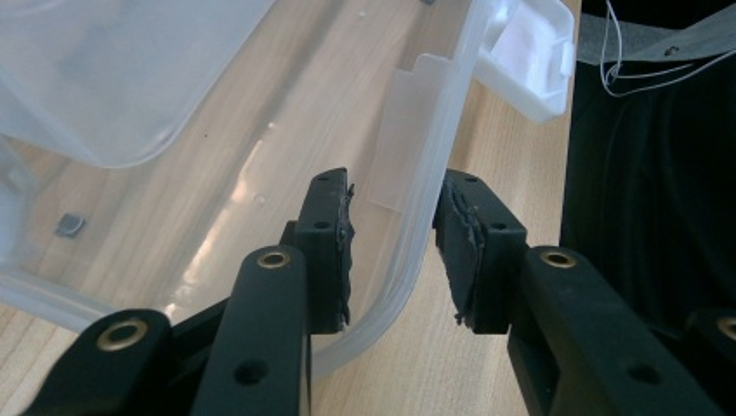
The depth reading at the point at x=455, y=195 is 10 centimeters.
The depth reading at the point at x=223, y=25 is 25 centimeters.
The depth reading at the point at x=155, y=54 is 23 centimeters.
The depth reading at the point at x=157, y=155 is 21 centimeters.
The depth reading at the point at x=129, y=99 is 22 centimeters.
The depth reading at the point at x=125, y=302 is 17 centimeters.
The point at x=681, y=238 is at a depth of 21 centimeters.
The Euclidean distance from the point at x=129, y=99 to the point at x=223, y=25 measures 8 centimeters.
